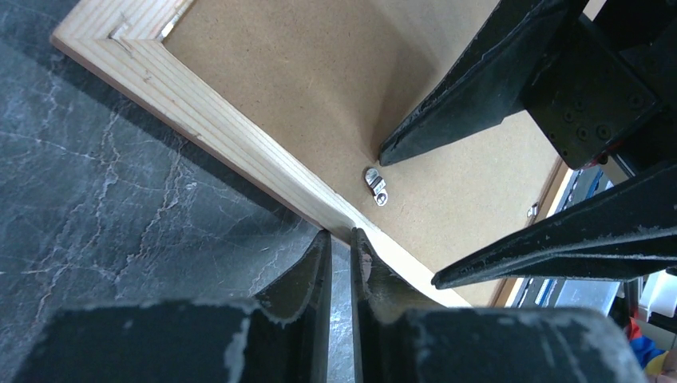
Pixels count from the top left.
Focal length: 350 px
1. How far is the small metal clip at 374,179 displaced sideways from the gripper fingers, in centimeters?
Right: 1.7 centimetres
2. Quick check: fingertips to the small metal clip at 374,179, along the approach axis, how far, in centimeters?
About 2.7 centimetres
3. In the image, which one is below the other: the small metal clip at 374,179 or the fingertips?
The fingertips
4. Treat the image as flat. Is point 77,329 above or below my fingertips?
Below
